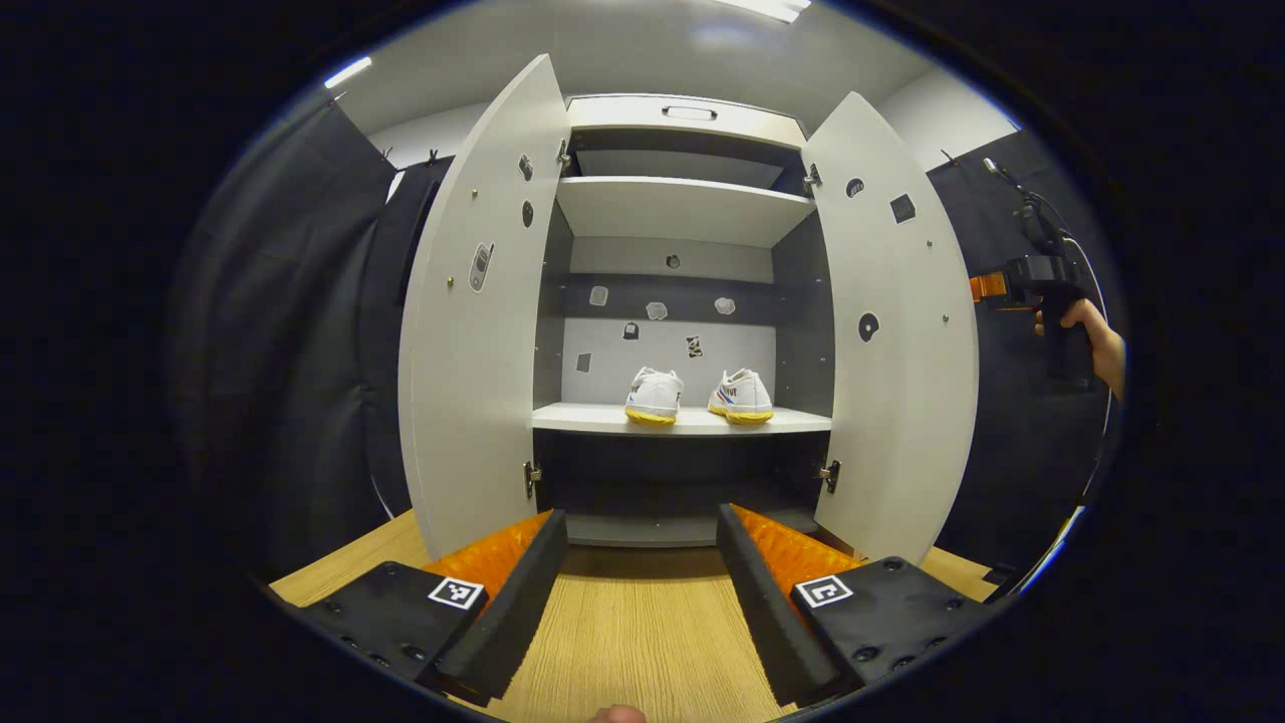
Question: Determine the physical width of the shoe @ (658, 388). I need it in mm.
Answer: approx. 66 mm

